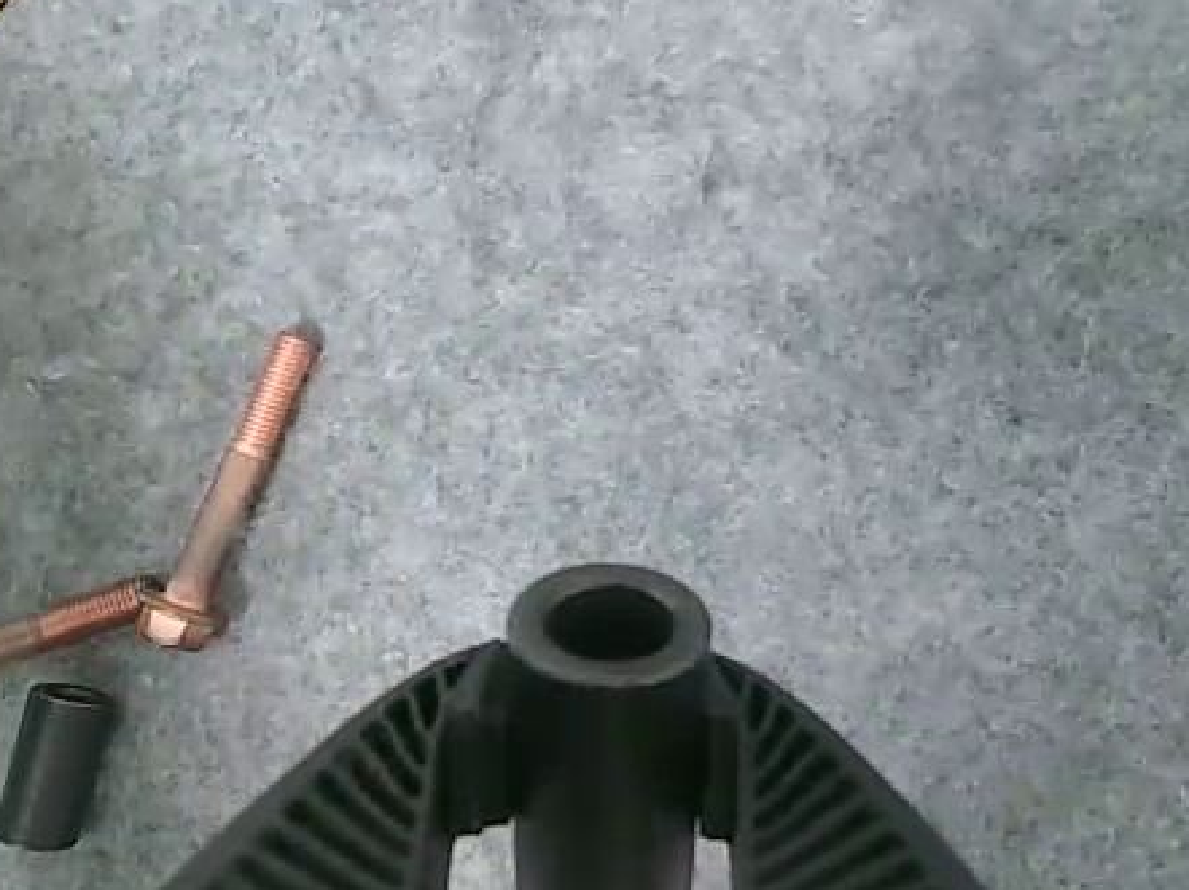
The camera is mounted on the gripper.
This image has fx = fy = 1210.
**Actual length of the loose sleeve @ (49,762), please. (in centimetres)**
3.8 centimetres

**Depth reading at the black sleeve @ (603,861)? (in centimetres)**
12.5 centimetres

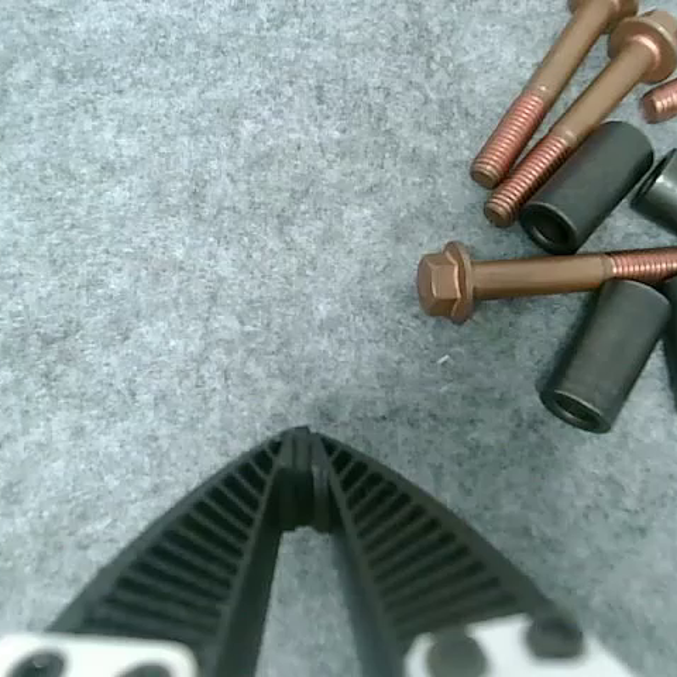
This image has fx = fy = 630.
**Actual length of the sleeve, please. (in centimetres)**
3.7 centimetres

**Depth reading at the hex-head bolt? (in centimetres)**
15.8 centimetres

